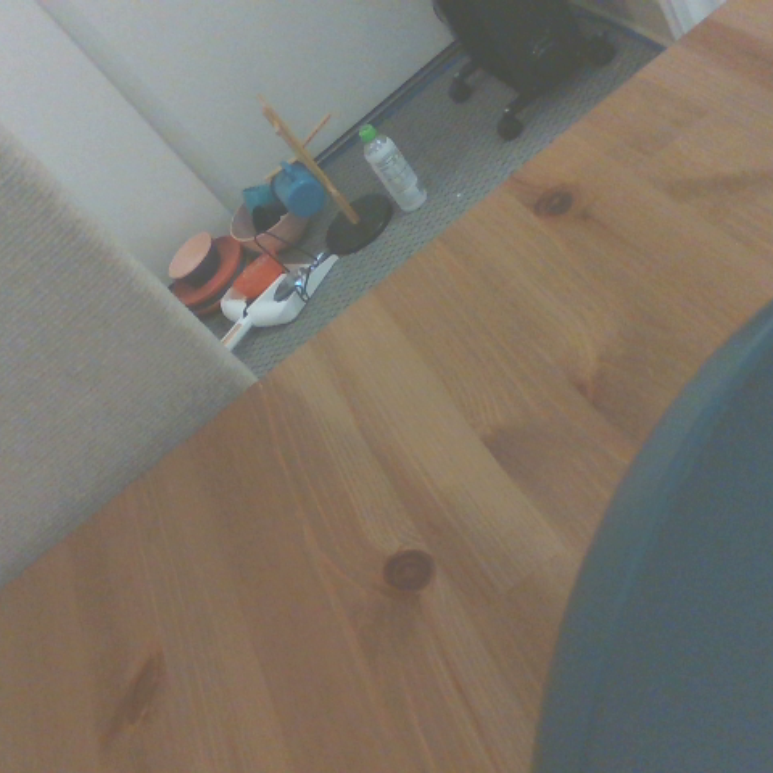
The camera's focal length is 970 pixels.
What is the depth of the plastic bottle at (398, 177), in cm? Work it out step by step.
Real size ≈ 22.2 cm
Endpoints: (362, 126), (419, 207)
Size in the image = √((419 - 362)² + (207 - 126)²) = 99 px
Depth = focal length · real size / size in the image = 970 · 22.2 / 99 = 217.5 cm
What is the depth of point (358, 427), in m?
0.504
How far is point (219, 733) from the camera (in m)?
0.433
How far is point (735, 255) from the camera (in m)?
0.430
